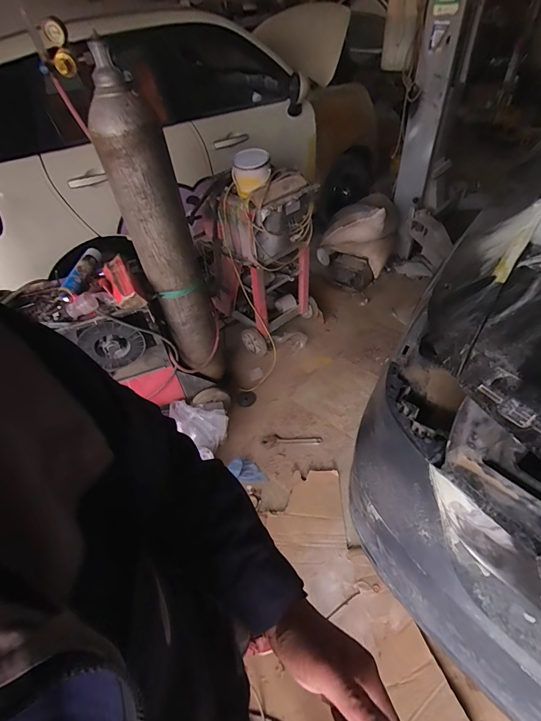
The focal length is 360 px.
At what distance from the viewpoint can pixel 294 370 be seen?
81.61 inches

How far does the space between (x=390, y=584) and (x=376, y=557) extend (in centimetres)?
6.0

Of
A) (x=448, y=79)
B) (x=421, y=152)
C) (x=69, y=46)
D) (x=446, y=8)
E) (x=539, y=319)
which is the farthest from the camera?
(x=421, y=152)

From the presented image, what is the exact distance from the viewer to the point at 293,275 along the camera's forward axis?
2034 mm

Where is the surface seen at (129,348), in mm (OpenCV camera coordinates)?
(-613, -54, 1591)

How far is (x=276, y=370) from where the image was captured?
208.2 centimetres

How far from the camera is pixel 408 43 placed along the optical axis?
188.7 centimetres

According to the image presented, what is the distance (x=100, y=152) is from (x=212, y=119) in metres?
1.17

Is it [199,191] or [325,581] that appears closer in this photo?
[325,581]

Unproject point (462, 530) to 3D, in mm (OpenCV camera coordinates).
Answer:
(343, 303, 650)

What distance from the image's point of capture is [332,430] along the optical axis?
1.81 meters

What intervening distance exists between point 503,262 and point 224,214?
4.491 feet

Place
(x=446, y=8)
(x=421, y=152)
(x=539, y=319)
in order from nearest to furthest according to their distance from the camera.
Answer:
(x=539, y=319) → (x=446, y=8) → (x=421, y=152)

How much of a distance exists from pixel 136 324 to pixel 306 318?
1.14m

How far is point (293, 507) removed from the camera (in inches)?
60.43

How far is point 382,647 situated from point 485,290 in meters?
1.20

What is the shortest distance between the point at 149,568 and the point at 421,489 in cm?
58.2

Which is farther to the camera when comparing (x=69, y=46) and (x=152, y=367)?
(x=152, y=367)

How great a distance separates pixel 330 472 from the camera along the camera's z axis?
5.328 feet

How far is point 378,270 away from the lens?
2440 mm

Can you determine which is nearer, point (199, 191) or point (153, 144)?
point (153, 144)

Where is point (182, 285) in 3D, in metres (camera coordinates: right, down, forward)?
(-0.352, -0.302, 1.463)

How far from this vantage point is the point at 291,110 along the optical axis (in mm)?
2225
